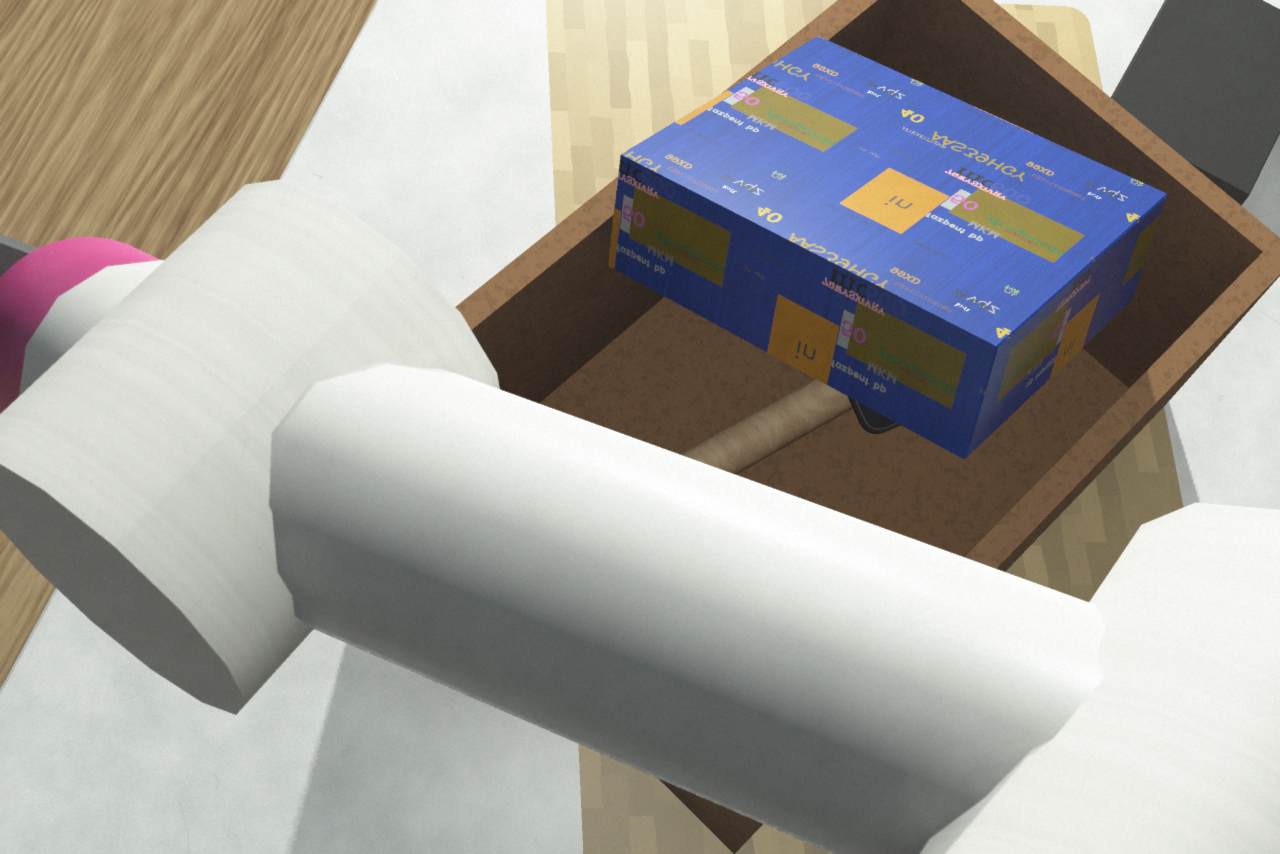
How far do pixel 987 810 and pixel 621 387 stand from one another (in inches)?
27.59

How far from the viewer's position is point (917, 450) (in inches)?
41.77

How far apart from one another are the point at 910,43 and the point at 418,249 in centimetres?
30.0

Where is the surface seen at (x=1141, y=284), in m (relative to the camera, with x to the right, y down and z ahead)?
(0.275, -0.078, 1.030)

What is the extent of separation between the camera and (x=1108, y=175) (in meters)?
0.890

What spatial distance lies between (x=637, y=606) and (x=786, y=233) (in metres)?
0.448

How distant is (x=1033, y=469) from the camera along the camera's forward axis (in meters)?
1.066

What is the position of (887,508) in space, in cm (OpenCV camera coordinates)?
(13.7, 4.5, 104.3)

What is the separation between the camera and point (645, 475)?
1.370ft

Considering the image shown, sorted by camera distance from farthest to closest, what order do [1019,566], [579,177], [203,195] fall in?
[203,195], [579,177], [1019,566]

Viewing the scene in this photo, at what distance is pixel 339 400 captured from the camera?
43.6 cm

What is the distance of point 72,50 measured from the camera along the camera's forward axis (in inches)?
82.13

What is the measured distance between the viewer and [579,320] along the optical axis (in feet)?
3.236

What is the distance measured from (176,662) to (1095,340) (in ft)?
2.426

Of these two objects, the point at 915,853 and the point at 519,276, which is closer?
the point at 915,853

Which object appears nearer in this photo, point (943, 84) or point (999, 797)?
point (999, 797)

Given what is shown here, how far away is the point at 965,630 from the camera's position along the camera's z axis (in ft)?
1.251
